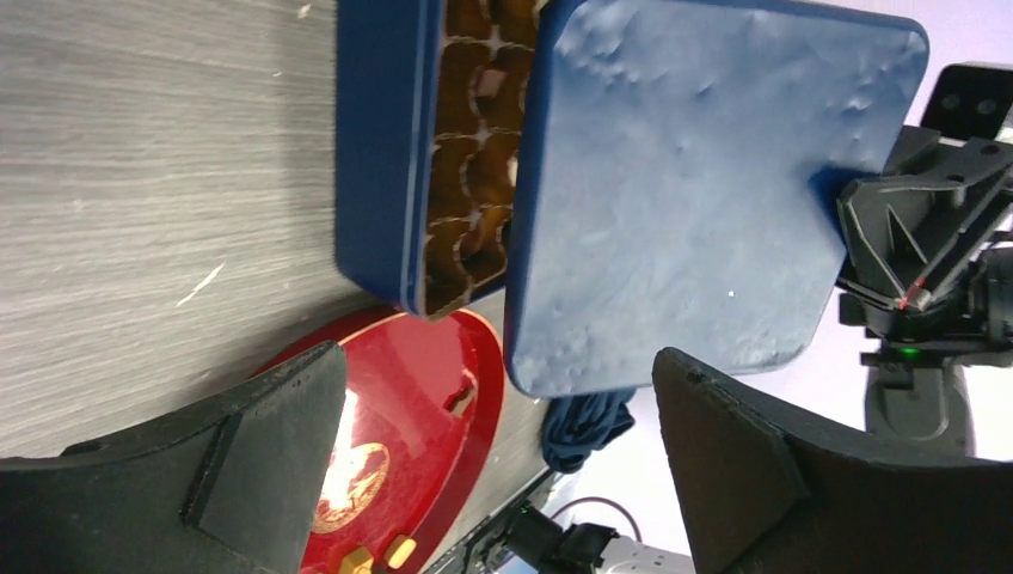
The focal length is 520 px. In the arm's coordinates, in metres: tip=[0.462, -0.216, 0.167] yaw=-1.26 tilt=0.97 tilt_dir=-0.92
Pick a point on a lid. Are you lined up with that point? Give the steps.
Lid: at (716, 108)
Spot straight below the gripper: (225, 220)
Error right in the image ~ 0.124 m
Error up in the image ~ 0.044 m
Image right, in the arm's axes = (cos(yaw), sin(yaw)) = (cos(-1.26), sin(-1.26)) = (0.306, -0.952)
Image up, in the arm's axes = (-sin(yaw), cos(yaw)) = (0.952, 0.306)
Move = error right * image right + error up * image up = 0.124 * (0.306, -0.952) + 0.044 * (0.952, 0.306) = (0.080, -0.105) m
New position = tip + move = (0.462, -0.216) + (0.080, -0.105) = (0.542, -0.321) m
Length of the move = sqrt(0.080**2 + (-0.105)**2) = 0.132 m
Lined up (within 0.02 m)? 0.132 >= 0.02, so no
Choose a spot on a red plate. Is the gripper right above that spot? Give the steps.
Red plate: at (423, 400)
Spot straight below the gripper: (225, 220)
Error right in the image ~ 0.101 m
Error up in the image ~ -0.195 m
Image right, in the arm's axes = (cos(yaw), sin(yaw)) = (cos(-1.26), sin(-1.26)) = (0.306, -0.952)
Image up, in the arm's axes = (-sin(yaw), cos(yaw)) = (0.952, 0.306)
Move = error right * image right + error up * image up = 0.101 * (0.306, -0.952) + (-0.195) * (0.952, 0.306) = (-0.155, -0.156) m
New position = tip + move = (0.462, -0.216) + (-0.155, -0.156) = (0.307, -0.372) m
Length of the move = sqrt((-0.155)**2 + (-0.156)**2) = 0.220 m
Lined up (within 0.02 m)? 0.220 >= 0.02, so no
